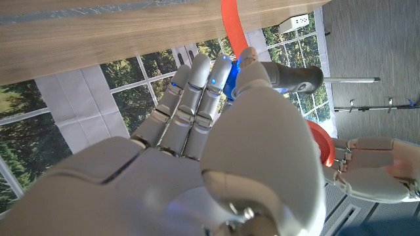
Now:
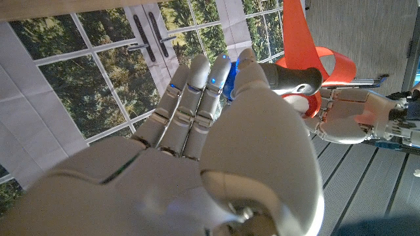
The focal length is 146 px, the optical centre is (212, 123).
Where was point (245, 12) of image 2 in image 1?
[267, 44]
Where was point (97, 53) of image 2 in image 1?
[150, 83]
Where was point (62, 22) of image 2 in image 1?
[130, 62]
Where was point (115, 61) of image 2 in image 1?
[163, 88]
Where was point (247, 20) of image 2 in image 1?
[269, 50]
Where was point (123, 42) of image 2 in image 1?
[169, 74]
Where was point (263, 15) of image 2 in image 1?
[284, 45]
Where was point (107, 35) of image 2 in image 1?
[158, 69]
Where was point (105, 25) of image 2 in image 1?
[158, 62]
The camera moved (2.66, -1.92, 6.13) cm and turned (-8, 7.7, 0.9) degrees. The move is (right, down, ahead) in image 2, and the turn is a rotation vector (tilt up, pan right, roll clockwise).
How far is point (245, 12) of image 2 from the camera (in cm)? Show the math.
Match in image 1: (267, 44)
Lens distortion: small, but non-square pixels can throw off triangulation
Estimated depth: about 65.4 cm
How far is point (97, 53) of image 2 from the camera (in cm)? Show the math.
Match in image 1: (150, 83)
Lens distortion: small, but non-square pixels can throw off triangulation
Estimated depth: about 39.3 cm
